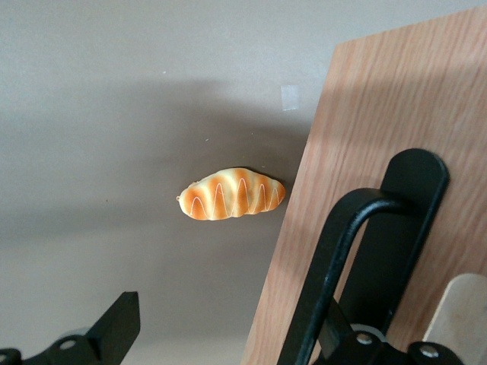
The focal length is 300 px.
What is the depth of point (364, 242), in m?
0.146
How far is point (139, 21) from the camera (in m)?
0.299
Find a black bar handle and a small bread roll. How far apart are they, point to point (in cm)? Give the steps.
Black bar handle: at (339, 265), depth ≈ 11.8 cm
Small bread roll: at (232, 194), depth ≈ 34.6 cm
Offset across the image ≈ 5.8 cm
Depth offset = 34.6 − 11.8 = 22.8 cm
Straight-line distance = √(offset across the image² + depth offset²) = √(5.8² + 22.8²) = 23.5 cm
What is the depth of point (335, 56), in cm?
19.3
